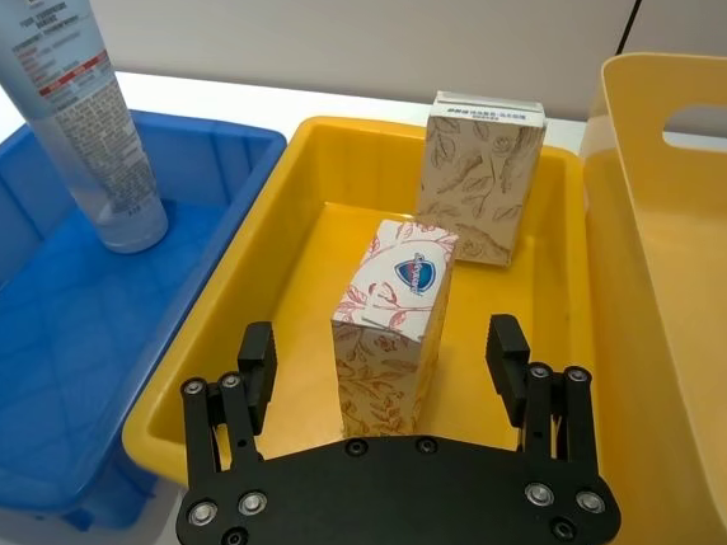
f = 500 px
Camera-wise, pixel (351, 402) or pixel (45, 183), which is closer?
Pixel (351, 402)
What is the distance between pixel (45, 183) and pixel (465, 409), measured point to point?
31.8 centimeters
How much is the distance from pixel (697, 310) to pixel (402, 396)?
22.7 centimeters
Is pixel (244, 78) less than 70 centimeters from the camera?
Yep
